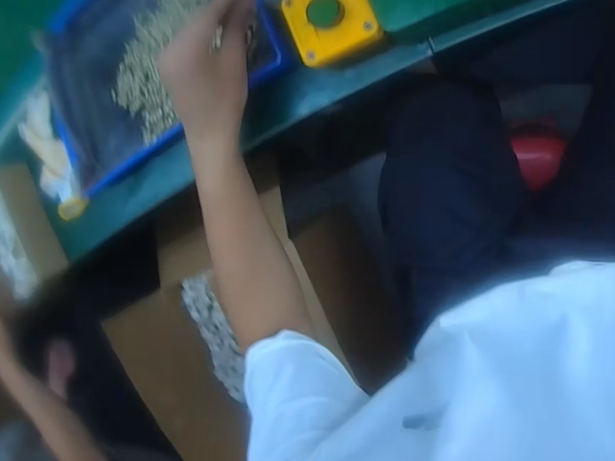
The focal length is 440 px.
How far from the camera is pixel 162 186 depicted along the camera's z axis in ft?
1.660

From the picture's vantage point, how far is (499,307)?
1.313 feet

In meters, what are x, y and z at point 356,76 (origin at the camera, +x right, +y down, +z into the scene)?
(0.039, -0.138, 0.376)

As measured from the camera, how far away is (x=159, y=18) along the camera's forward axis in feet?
1.414

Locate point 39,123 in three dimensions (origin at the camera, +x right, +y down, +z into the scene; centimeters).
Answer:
(-40.3, -14.2, 54.1)

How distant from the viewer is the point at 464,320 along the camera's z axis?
0.421m

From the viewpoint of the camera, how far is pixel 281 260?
455mm

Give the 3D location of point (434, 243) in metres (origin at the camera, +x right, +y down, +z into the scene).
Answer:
(0.140, 0.015, 0.472)

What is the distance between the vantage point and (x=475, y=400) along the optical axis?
0.302m

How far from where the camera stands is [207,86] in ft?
1.096

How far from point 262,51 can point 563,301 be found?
1.202ft

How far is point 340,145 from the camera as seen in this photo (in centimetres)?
113.9

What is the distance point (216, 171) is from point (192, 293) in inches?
29.45

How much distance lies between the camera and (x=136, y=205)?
0.530 metres
